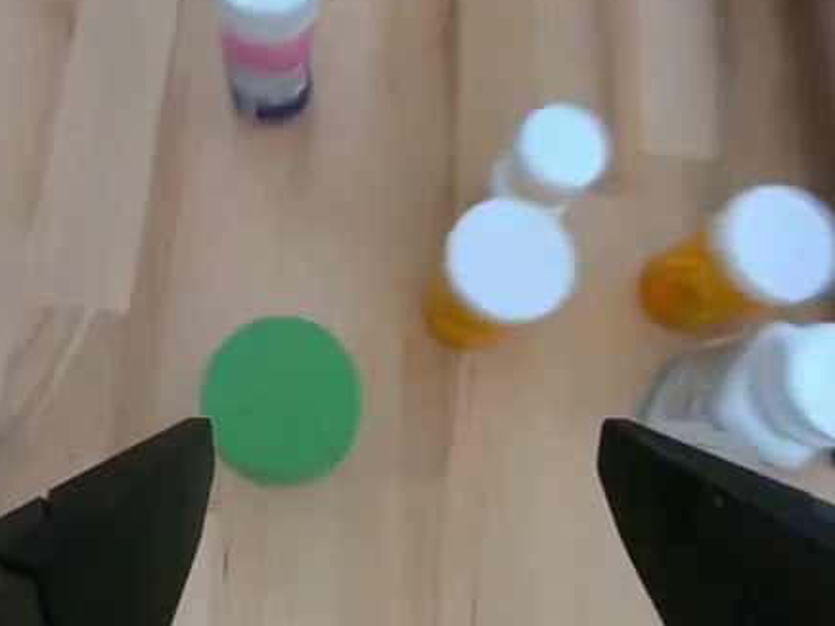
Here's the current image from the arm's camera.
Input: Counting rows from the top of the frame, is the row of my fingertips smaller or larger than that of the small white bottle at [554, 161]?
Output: Larger.
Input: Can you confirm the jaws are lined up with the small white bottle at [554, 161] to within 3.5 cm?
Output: No.
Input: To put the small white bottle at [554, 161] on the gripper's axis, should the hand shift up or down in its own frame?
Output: Up.
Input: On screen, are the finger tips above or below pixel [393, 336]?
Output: Below.
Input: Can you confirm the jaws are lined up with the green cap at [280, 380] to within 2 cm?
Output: No.
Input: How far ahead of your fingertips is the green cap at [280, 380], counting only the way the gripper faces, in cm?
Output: 5.7 cm.
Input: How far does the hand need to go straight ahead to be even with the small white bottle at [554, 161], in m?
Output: 0.136 m.
